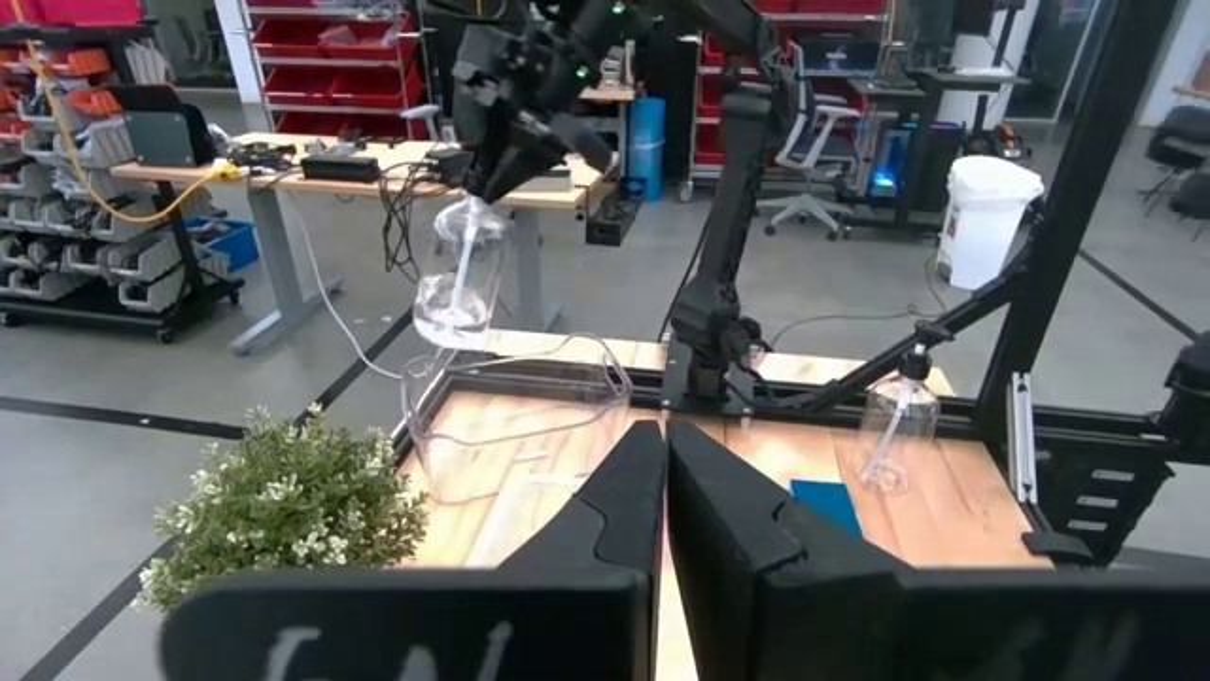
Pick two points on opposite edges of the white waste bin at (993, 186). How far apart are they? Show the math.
True size ~ 63.9 cm
Opposite edges: (946, 279), (1005, 161)
Size in the image = sqrt((1005 - 946)**2 + (279 - 161)**2) = 132 px
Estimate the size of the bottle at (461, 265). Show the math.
True size ~ 14.5 cm
Opposite edges: (443, 347), (477, 198)
Size in the image = sqrt((477 - 443)**2 + (347 - 198)**2) = 153 px
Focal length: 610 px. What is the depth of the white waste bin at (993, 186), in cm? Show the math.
Distance = focal length * true size / size in the image = 610 * 63.9 / 132 = 295.3 cm
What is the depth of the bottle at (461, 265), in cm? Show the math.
Distance = focal length * true size / size in the image = 610 * 14.5 / 153 = 57.8 cm
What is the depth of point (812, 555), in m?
0.061
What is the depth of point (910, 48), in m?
3.593
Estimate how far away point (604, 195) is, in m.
2.270
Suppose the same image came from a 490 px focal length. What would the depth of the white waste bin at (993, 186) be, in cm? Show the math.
Distance = focal length * true size / size in the image = 490 * 63.9 / 132 = 237.2 cm
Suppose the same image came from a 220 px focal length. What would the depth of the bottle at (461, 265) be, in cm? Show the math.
Distance = focal length * true size / size in the image = 220 * 14.5 / 153 = 20.8 cm
